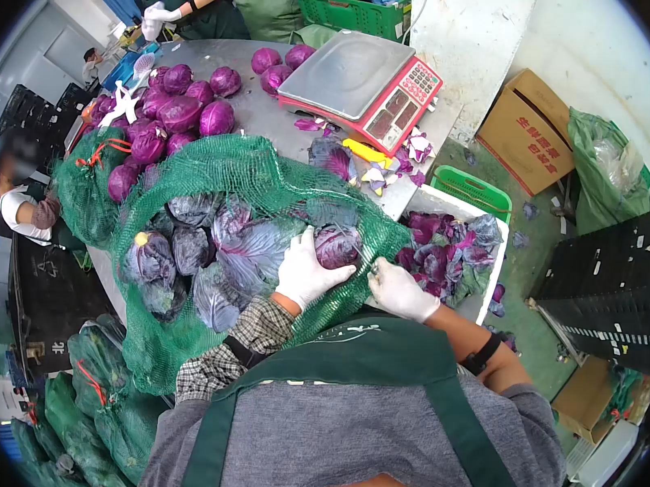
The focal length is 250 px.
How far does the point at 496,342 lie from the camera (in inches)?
11.53

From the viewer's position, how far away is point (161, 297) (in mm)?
464

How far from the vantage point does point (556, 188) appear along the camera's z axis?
1.27m

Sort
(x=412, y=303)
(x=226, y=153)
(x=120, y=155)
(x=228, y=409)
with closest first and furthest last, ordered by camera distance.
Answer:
(x=228, y=409) → (x=412, y=303) → (x=226, y=153) → (x=120, y=155)

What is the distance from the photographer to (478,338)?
0.29 meters

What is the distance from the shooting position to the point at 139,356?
0.41m

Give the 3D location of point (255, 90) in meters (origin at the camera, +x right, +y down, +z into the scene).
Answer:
(-0.215, -0.479, 0.648)

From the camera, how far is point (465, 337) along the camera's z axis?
0.30 meters

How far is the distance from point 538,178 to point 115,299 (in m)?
2.15

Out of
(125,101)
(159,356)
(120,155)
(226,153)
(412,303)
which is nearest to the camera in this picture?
(412,303)

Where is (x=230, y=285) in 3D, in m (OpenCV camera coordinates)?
(-0.178, 0.080, 0.444)

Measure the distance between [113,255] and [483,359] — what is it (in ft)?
2.28

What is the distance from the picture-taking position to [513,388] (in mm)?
180

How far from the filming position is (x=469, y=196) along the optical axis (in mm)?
1023

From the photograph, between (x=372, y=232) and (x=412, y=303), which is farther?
(x=372, y=232)

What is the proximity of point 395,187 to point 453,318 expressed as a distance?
29.9 centimetres

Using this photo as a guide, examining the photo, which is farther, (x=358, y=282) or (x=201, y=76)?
(x=201, y=76)

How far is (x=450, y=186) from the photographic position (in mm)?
1056

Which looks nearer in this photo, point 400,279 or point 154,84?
point 400,279

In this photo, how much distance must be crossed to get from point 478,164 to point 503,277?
70.7cm

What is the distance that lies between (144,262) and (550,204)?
207.5 centimetres

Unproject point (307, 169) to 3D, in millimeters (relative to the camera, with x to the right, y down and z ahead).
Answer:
(-36, -158, 512)

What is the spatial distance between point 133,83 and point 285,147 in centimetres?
134.7
